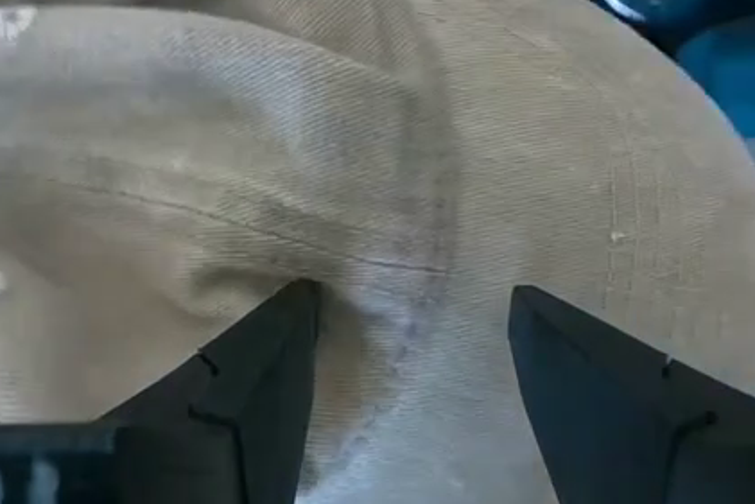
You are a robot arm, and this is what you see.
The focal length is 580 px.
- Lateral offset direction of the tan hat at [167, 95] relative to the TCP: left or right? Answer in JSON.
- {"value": "left"}
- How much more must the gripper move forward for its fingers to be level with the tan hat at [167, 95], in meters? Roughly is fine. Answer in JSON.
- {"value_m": 0.02}
